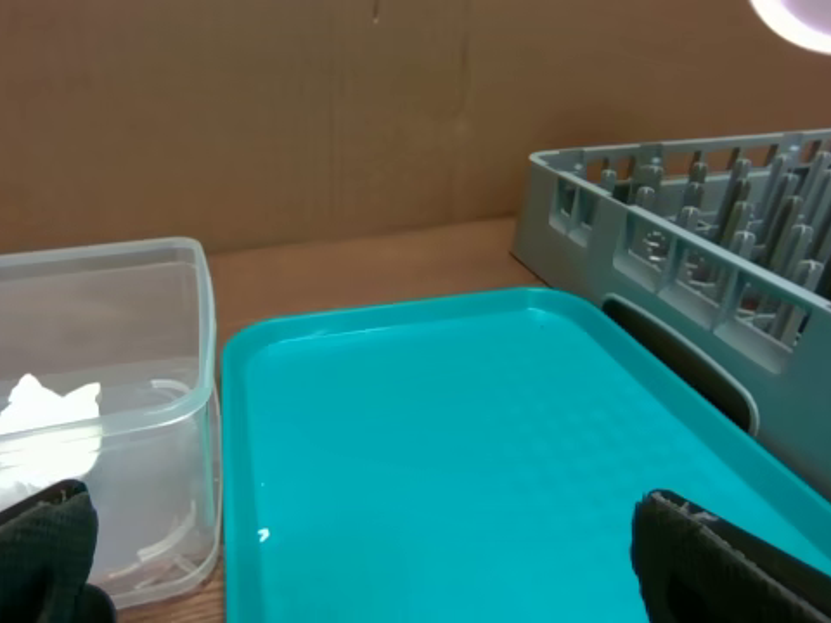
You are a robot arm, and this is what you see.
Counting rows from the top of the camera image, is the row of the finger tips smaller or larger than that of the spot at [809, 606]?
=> smaller
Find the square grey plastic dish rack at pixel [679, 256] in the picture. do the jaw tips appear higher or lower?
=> lower
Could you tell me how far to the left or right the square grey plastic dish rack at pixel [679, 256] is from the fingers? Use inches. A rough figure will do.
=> right by 9 in
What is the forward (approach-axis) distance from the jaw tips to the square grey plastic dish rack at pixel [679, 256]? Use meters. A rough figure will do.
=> 0.30 m
